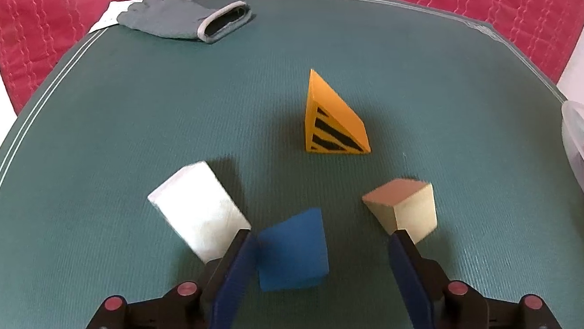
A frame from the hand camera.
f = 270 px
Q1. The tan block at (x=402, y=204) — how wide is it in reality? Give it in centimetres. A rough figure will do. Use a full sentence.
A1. The true width of the tan block at (x=402, y=204) is 3 cm.

